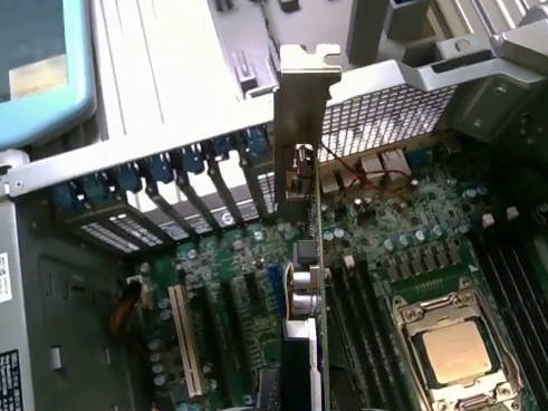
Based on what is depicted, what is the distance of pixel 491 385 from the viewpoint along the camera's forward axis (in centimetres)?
32.1

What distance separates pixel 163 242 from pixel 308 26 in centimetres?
26.7

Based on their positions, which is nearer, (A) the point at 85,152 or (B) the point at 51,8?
(A) the point at 85,152

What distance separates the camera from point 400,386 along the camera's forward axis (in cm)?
32.7

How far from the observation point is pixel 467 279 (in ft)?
1.15

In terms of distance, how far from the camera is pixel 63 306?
0.26m

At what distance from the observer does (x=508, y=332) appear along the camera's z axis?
1.094ft

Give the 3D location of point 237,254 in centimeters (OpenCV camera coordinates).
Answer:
(-3.1, 4.1, 37.2)

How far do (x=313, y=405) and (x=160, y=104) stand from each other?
38.7cm

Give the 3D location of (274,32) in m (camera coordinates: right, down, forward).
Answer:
(0.000, -0.178, 0.457)

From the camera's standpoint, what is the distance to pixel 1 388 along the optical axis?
0.680ft

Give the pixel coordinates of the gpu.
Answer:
(307, 165)

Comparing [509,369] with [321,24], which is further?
[321,24]

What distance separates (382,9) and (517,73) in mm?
161

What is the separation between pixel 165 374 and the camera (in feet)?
1.12

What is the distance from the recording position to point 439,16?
45.6 cm

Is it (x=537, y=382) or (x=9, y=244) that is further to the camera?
(x=537, y=382)

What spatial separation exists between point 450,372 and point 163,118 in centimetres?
33.9
